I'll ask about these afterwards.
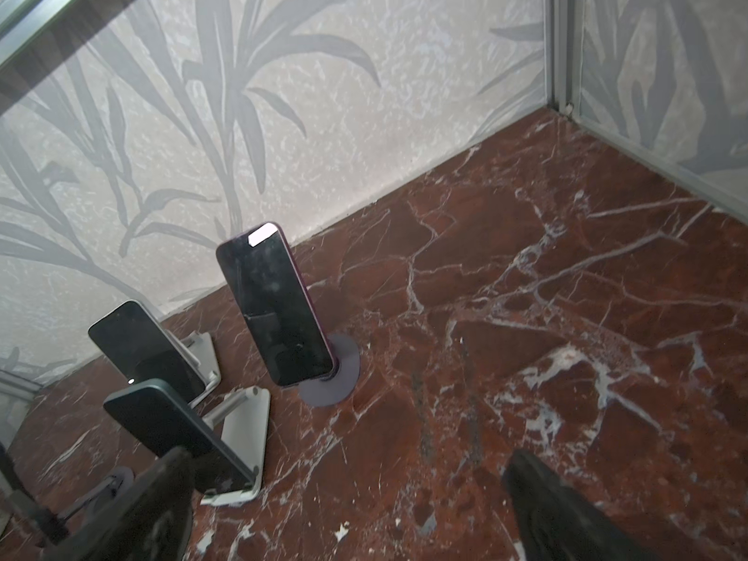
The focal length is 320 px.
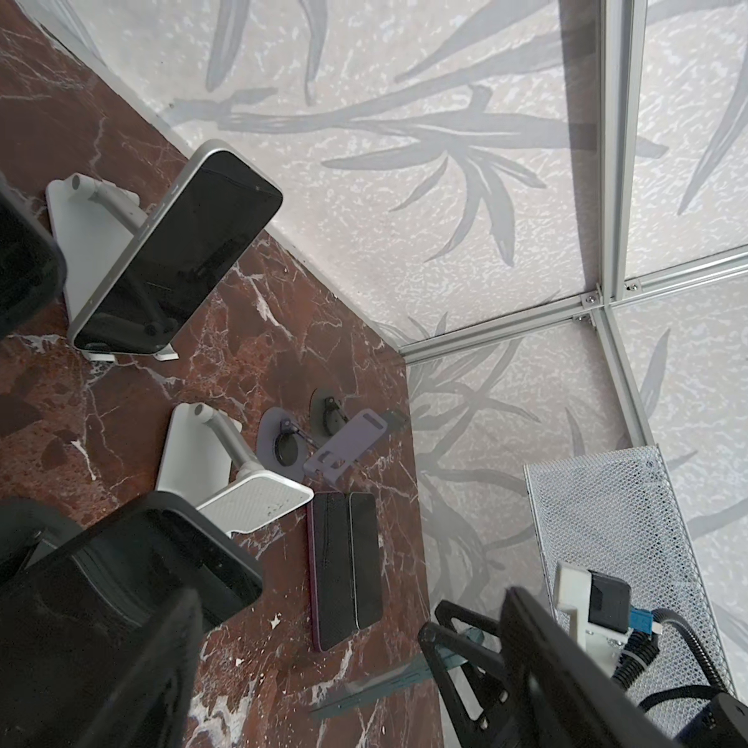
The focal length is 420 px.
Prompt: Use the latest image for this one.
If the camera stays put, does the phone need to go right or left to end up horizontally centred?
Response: right

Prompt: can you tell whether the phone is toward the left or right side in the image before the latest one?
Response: left

